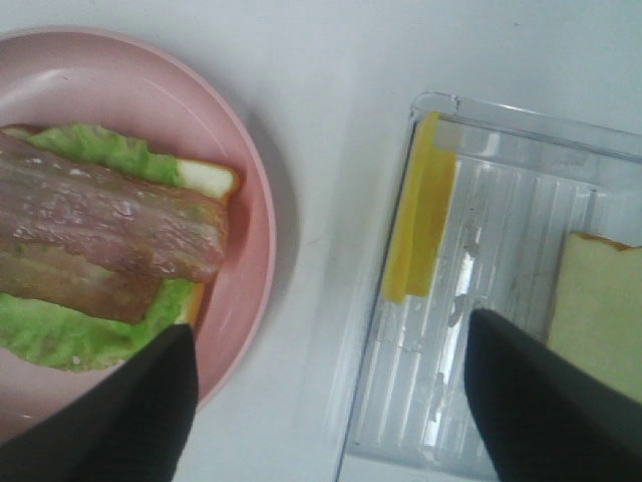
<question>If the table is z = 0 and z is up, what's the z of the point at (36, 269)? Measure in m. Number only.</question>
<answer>0.031</answer>
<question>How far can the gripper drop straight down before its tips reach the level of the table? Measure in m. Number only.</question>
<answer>0.155</answer>
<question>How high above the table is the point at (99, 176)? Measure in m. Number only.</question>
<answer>0.032</answer>
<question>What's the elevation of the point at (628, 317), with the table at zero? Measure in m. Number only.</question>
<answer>0.060</answer>
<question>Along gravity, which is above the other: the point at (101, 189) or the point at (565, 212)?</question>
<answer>point at (101, 189)</answer>
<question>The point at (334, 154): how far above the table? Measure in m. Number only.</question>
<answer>0.000</answer>
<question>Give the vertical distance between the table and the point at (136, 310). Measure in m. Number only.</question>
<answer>0.036</answer>
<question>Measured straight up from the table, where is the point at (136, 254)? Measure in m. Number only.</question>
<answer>0.035</answer>
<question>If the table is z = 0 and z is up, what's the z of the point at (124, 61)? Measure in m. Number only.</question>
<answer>0.019</answer>
